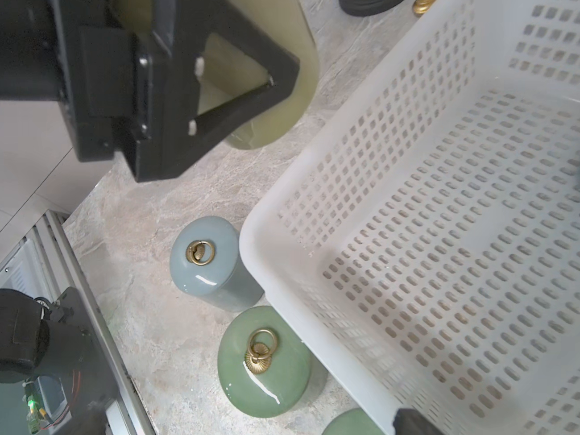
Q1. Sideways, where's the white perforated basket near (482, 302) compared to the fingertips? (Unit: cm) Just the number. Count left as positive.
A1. -20.4

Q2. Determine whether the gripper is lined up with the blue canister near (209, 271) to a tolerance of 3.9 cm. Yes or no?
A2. no

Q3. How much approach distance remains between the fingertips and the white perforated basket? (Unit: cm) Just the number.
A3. 15.5

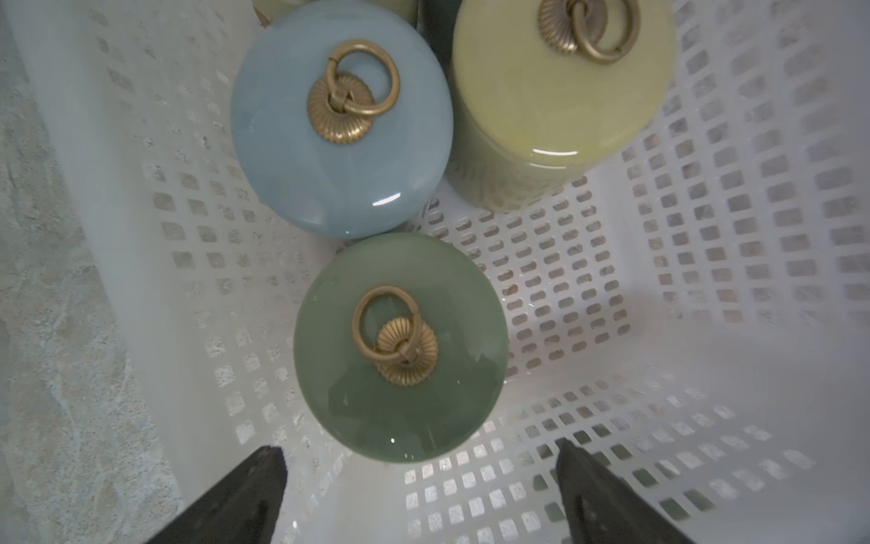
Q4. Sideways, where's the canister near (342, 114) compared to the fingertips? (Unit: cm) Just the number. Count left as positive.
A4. 2.7

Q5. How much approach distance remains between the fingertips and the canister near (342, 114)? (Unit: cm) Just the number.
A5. 5.0

